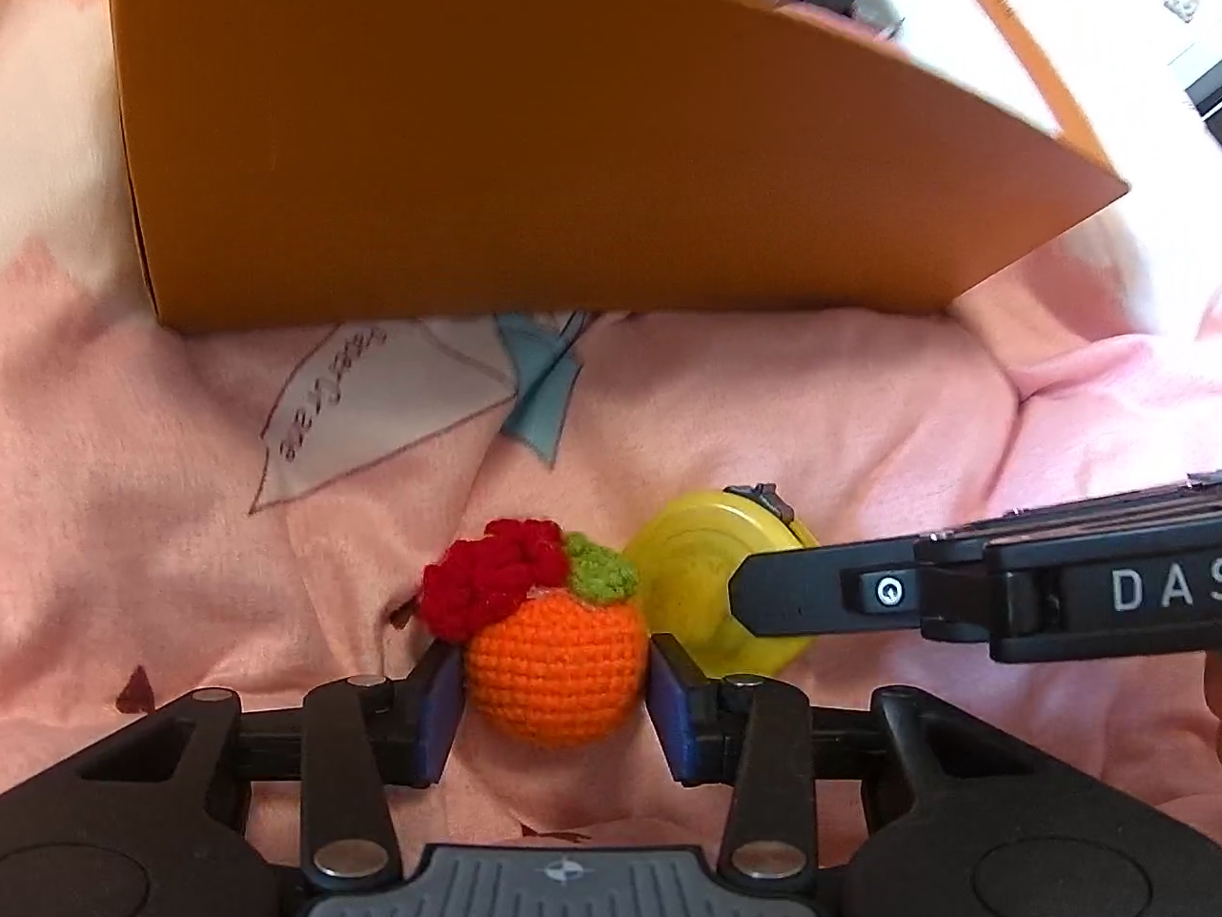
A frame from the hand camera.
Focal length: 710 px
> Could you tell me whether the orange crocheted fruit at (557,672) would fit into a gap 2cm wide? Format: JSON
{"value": false}
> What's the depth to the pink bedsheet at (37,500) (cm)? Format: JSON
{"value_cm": 9.9}
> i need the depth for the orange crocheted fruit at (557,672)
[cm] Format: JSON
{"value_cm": 13.1}
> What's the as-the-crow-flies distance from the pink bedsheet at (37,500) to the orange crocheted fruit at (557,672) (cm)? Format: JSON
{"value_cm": 10.1}
